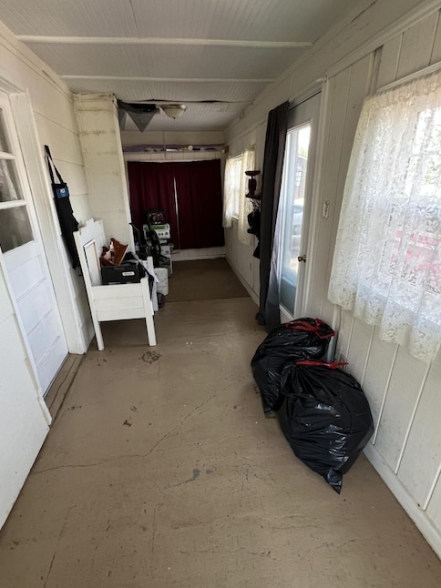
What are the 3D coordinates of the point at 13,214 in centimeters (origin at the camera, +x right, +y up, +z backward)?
(-144, 54, -218)

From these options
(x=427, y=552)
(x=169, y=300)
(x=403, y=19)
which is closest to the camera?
(x=427, y=552)

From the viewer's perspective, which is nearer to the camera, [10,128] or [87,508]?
[87,508]

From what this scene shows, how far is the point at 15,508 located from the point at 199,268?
4.79 meters

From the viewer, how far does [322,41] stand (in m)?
2.20

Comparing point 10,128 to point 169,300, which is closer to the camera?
point 10,128

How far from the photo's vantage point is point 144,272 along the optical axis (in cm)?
297

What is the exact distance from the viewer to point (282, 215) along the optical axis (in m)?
3.03

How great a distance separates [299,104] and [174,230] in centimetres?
416

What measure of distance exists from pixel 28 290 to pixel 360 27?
248 cm

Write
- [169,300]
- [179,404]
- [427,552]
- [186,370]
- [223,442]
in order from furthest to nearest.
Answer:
[169,300]
[186,370]
[179,404]
[223,442]
[427,552]

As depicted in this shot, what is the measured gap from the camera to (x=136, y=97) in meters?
3.62

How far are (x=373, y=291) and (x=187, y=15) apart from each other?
1805 millimetres

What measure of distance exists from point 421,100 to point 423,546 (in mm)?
1773

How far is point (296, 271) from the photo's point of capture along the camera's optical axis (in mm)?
2880

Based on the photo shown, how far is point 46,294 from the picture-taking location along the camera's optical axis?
2486 mm

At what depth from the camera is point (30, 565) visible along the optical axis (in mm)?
1136

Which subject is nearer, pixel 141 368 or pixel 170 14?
pixel 170 14

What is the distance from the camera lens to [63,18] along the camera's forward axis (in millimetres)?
1901

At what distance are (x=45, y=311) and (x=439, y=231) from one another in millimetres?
2507

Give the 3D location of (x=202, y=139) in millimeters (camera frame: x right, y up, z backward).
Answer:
(-349, 2745, -6072)

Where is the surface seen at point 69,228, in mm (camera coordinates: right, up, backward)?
(-1259, 521, -2631)

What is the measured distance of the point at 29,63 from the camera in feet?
7.65
